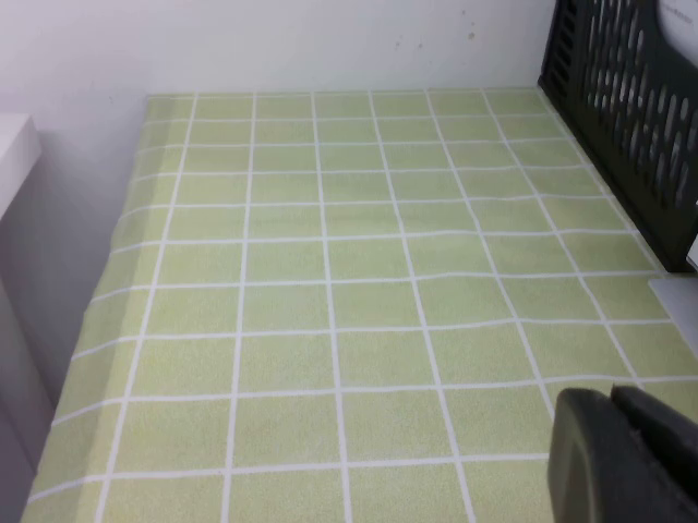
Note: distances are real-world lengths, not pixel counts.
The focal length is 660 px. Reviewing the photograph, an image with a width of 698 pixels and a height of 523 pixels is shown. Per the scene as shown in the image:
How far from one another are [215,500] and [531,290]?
20.9cm

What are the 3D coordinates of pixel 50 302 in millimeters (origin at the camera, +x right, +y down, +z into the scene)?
(-316, 36, 705)

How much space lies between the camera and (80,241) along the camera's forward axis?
0.663 metres

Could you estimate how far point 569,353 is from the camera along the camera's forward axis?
34.2cm

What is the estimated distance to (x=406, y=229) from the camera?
16.82 inches

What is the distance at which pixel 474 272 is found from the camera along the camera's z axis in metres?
0.393

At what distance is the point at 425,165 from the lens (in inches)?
19.47

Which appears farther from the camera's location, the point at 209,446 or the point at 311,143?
the point at 311,143

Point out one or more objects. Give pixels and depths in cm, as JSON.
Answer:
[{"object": "holder", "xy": [633, 109], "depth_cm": 44.0}]

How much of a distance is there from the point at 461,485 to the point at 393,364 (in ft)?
0.239

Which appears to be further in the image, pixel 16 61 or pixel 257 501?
pixel 16 61

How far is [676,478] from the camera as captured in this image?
8.5cm

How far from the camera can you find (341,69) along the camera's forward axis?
586 mm

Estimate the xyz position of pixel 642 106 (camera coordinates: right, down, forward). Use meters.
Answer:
(0.187, -0.104, 0.429)

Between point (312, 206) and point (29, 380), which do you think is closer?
point (312, 206)

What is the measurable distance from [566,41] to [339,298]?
1.041ft

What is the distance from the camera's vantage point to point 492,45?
582 millimetres

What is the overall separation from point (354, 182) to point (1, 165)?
269 mm
